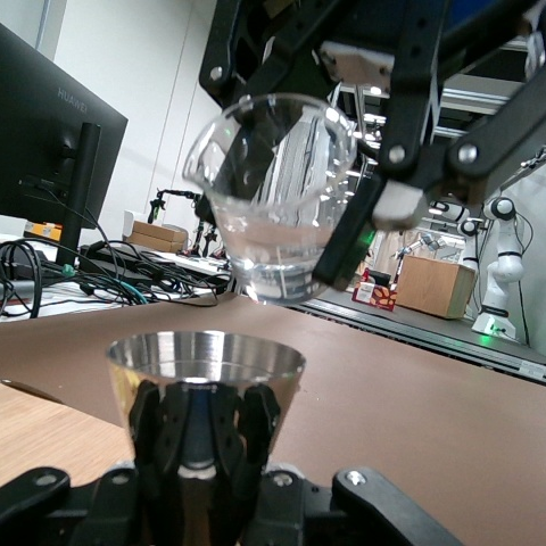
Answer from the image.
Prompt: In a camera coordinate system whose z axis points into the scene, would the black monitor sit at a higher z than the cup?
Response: Yes.

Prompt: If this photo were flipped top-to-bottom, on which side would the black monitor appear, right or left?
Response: Left.

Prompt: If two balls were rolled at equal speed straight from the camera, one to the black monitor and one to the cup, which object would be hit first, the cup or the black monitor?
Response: The cup.

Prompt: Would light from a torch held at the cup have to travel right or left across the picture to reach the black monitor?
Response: Left.

